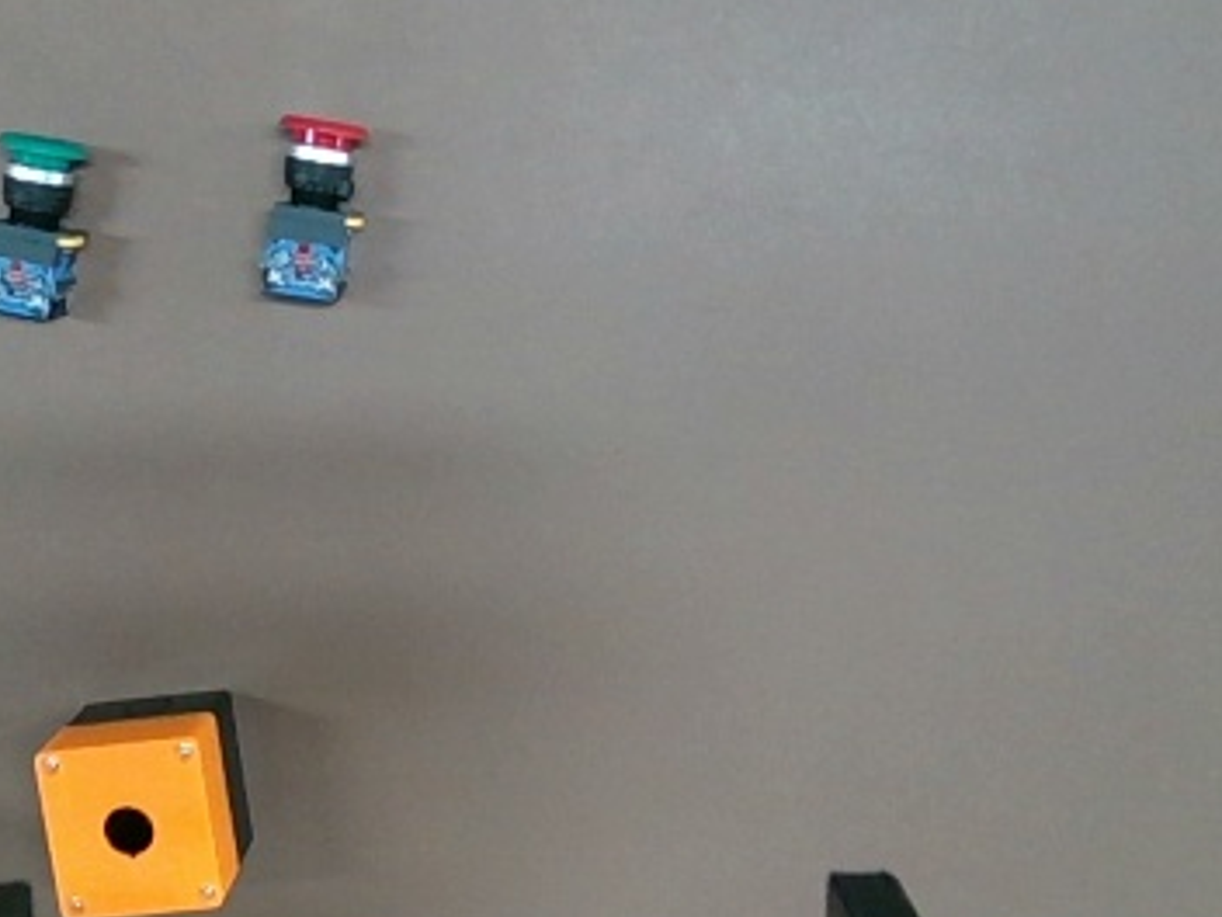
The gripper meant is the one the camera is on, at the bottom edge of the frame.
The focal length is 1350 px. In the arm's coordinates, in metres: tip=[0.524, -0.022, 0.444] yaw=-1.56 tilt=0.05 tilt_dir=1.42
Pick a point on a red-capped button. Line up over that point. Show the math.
Red-capped button: pixel (314, 210)
Spot straight below the gripper: (538, 436)
Error right in the image ≈ -0.094 m
Error up in the image ≈ 0.102 m
Image right, in the arm's axes = (cos(yaw), sin(yaw)) = (cos(-1.56), sin(-1.56)) = (0.011, -1.000)
Image up, in the arm's axes = (-sin(yaw), cos(yaw)) = (1.000, 0.011)
Move = error right × image right + error up × image up = -0.094 × (0.011, -1.000) + 0.102 × (1.000, 0.011) = (0.101, 0.095) m
Goal = tip + move = (0.524, -0.022) + (0.101, 0.095) = (0.625, 0.073) m
Length of the move = √(0.101² + 0.095²) = 0.139 m
Lined up to begin with (within 0.02 m)? 0.139 ≥ 0.02, so no
